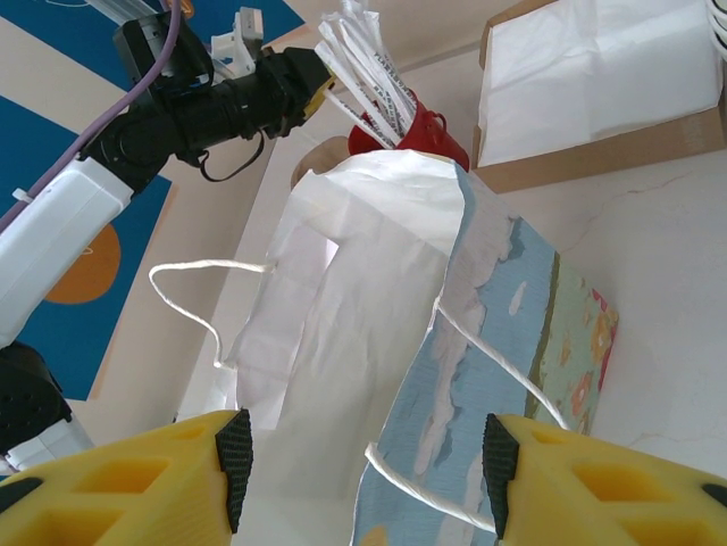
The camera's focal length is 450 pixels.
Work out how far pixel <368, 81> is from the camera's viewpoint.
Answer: 19.2 in.
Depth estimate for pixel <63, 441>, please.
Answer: 16.2 in.
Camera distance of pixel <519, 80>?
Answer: 18.8 in.
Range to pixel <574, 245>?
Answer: 16.7 in.
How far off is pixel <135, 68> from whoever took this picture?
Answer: 16.3 in.
